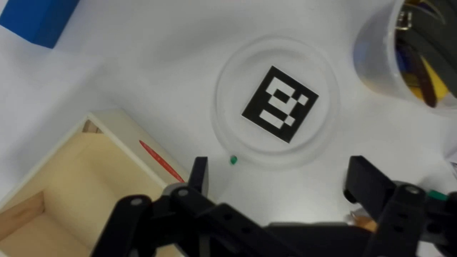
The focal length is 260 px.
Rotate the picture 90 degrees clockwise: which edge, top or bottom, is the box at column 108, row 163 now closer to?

top

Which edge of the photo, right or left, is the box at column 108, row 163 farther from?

right

